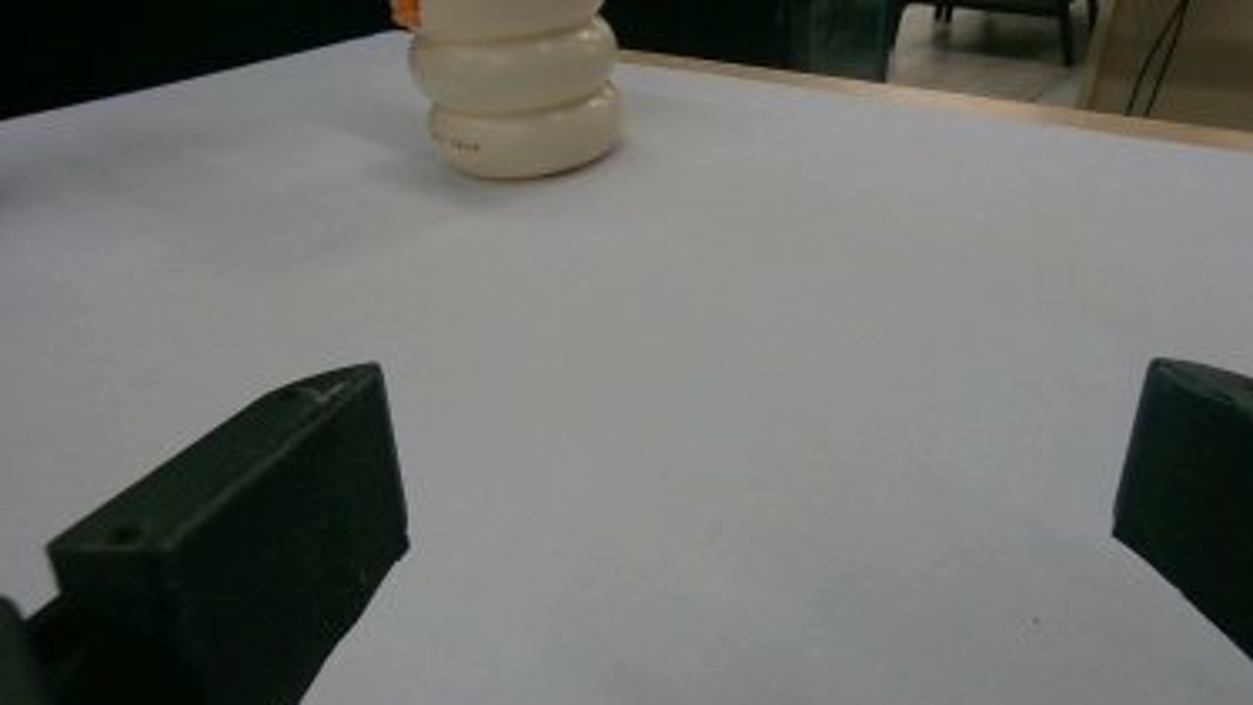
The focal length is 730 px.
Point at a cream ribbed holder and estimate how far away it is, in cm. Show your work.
Position in the image: (509, 58)
Opposite edges: (422, 88), (613, 88)
Apparent span = 613 - 422 = 191 px
Physical span ≈ 9.2 cm
Depth = focal length · physical span / apparent span = 730 · 9.2 / 191 = 35.2 cm
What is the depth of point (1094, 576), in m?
0.163
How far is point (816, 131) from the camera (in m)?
0.407
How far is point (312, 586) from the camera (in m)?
0.070
